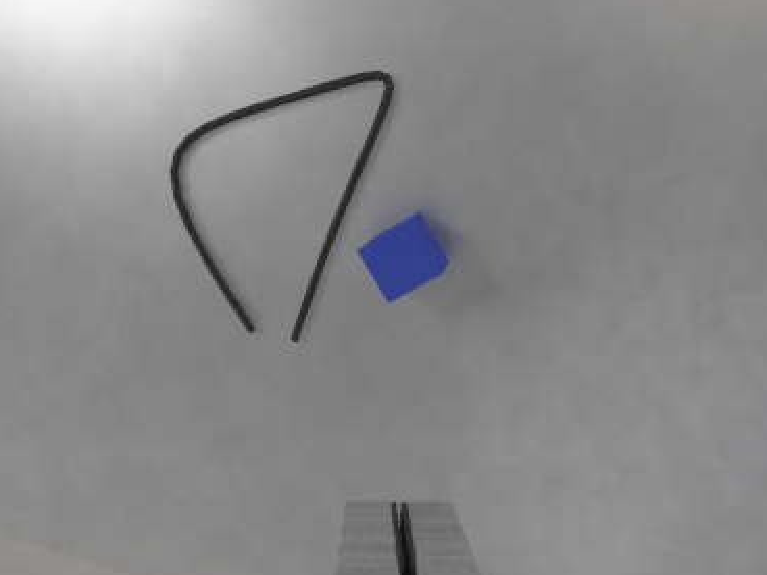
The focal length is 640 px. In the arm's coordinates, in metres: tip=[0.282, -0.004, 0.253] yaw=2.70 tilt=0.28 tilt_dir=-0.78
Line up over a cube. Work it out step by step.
Cube: pixel (403, 257)
Spot straight below the gripper: (486, 239)
Gap right in the image ≈ -0.043 m
Gap up in the image ≈ -0.006 m
Image right, in the arm's axes = (cos(yaw), sin(yaw)) = (cos(2.70), sin(2.70)) = (-0.904, 0.427)
Image up, in the arm's axes = (-sin(yaw), cos(yaw)) = (-0.427, -0.904)
Move = gap right × image right + gap up × image up = -0.043 × (-0.904, 0.427) + (-0.006) × (-0.427, -0.904) = (0.041, -0.013) m
Target = tip + move = (0.282, -0.004) + (0.041, -0.013) = (0.323, -0.017) m
Length of the move = √(0.041² + (-0.013)²) = 0.043 m
Lined up before moving (within 0.02 m)? 0.043 ≥ 0.02, so no
